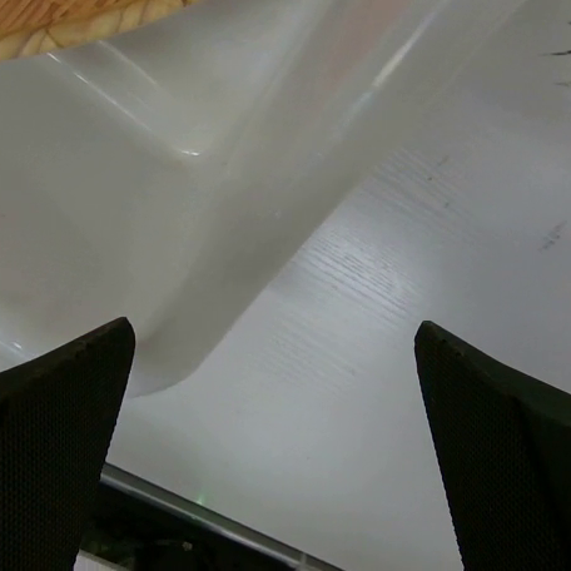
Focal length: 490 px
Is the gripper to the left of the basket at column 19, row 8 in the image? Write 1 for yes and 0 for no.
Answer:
0
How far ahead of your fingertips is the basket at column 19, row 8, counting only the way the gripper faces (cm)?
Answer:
Approximately 9.8 centimeters
